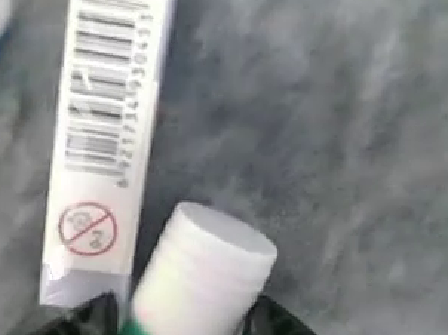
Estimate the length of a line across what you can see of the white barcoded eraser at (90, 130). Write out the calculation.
Real size ≈ 1.9 cm
Endpoints: (55, 125), (152, 139)
Apparent size = √((152 - 55)² + (139 - 125)²) = 98 px
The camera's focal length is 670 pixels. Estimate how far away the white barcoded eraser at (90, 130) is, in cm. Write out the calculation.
Depth = focal length · real size / apparent size = 670 · 1.9 / 98 = 13.0 cm
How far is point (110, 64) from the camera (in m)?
0.125
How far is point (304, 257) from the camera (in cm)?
13.6
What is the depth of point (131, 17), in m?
0.122
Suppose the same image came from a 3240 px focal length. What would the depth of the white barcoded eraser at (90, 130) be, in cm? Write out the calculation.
Depth = focal length · real size / apparent size = 3240 · 1.9 / 98 = 62.8 cm
